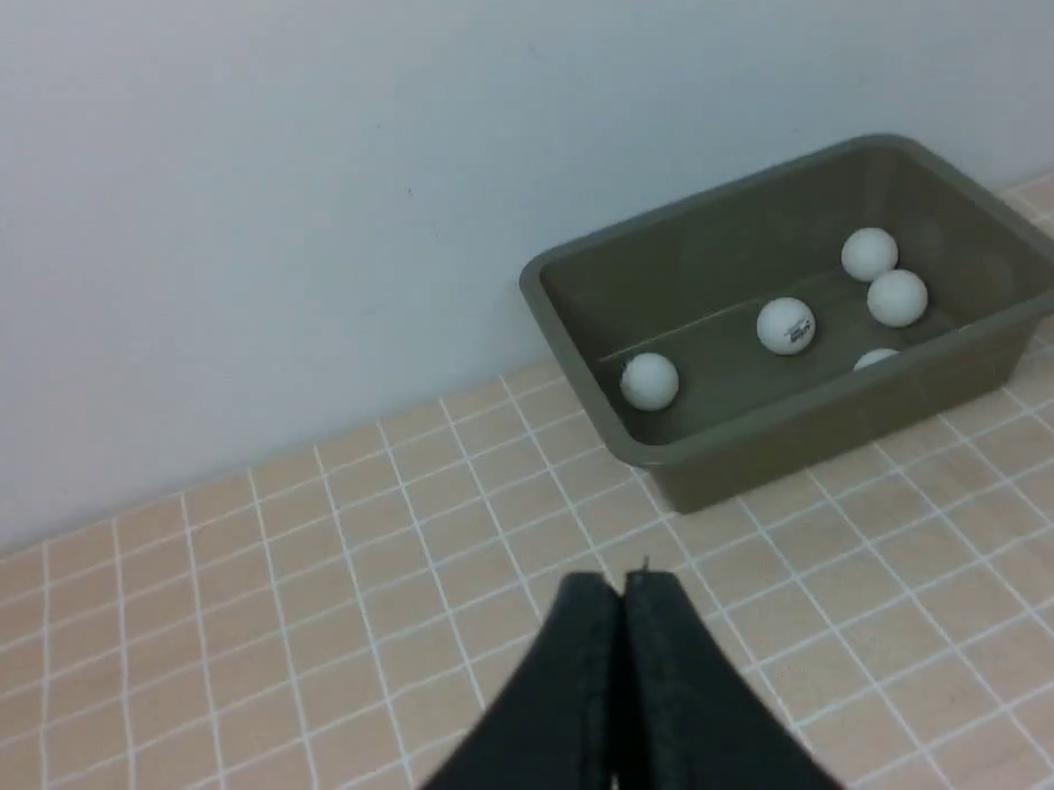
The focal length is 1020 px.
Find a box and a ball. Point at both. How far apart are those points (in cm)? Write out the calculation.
Box: at (662, 283), depth ≈ 74.2 cm
Ball: at (788, 321), depth ≈ 69.5 cm
Difference across the image ≈ 8.8 cm
Depth difference = 74.2 − 69.5 = 4.7 cm
Straight-line distance = √(difference across the image² + depth difference²) = √(8.8² + 4.7²) = 10.0 cm
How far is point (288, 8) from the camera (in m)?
0.56
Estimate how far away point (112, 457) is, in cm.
70.9
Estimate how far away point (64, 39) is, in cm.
53.5
